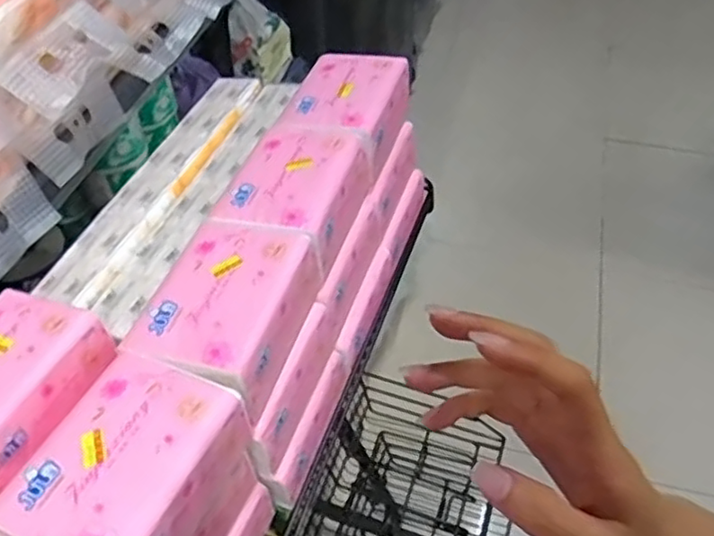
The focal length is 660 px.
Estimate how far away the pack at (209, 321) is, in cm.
44.9
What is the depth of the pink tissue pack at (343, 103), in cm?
59.1
